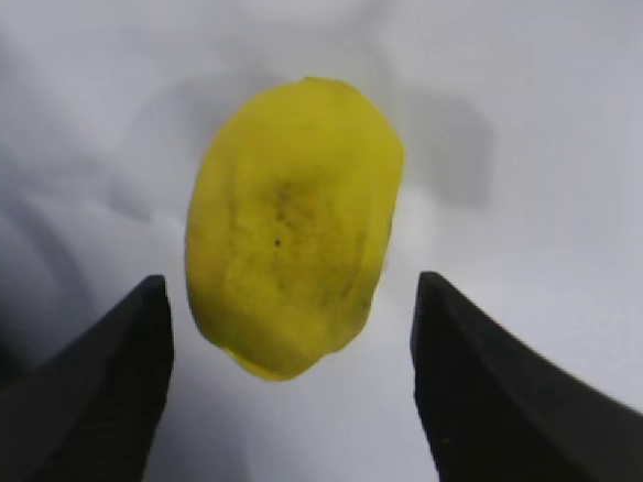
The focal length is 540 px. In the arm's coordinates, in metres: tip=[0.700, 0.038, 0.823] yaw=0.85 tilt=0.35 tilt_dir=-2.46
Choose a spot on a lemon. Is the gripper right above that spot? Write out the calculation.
Lemon: pixel (298, 179)
Going straight down, the gripper lands at: (288, 311)
Error right in the image ≈ 0.006 m
Error up in the image ≈ 0.034 m
Image right, in the arm's axes = (cos(yaw), sin(yaw)) = (cos(0.85), sin(0.85)) = (0.660, 0.751)
Image up, in the arm's axes = (-sin(yaw), cos(yaw)) = (-0.751, 0.660)
Move = error right × image right + error up × image up = 0.006 × (0.660, 0.751) + 0.034 × (-0.751, 0.660) = (-0.022, 0.027) m
New position = tip + move = (0.700, 0.038) + (-0.022, 0.027) = (0.678, 0.065) m
Distance to move = √((-0.022)² + 0.027²) = 0.035 m
Lined up (within 0.02 m)? 0.035 ≥ 0.02, so no
